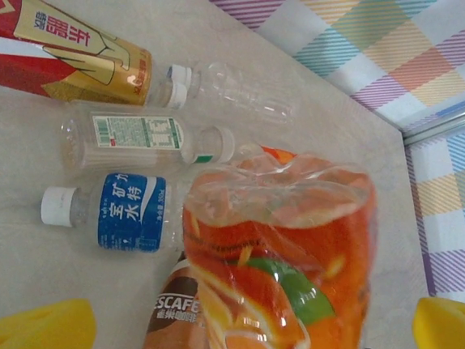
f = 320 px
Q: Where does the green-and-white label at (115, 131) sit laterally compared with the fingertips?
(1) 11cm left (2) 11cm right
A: (1)
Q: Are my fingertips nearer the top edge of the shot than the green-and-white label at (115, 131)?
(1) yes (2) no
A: (2)
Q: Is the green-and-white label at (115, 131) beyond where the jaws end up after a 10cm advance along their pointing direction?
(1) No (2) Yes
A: (2)
